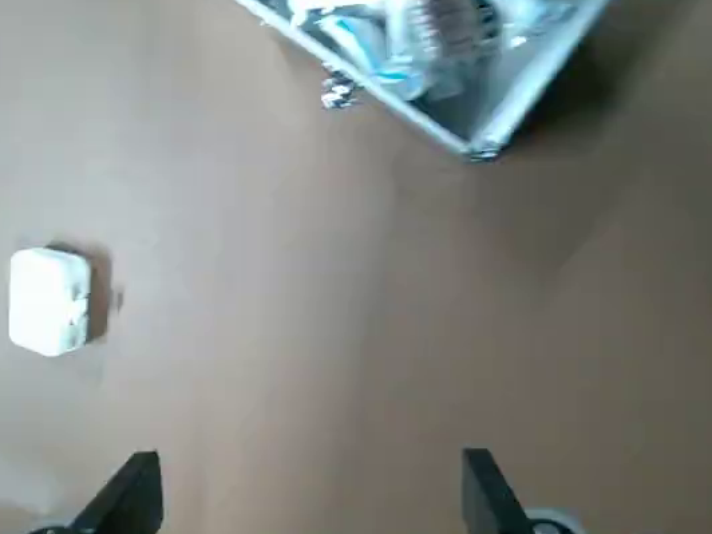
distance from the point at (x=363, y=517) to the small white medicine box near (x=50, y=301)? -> around 41.7 cm
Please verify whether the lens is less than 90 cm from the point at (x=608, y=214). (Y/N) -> Y
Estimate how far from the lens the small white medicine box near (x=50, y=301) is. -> around 54.2 cm
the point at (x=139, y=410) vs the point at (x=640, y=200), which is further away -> the point at (x=139, y=410)
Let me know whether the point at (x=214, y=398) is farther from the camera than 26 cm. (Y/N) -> Y
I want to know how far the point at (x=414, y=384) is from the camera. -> around 54.2 cm
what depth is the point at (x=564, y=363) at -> around 51.5 cm
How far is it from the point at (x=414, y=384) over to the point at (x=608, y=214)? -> around 25.0 cm
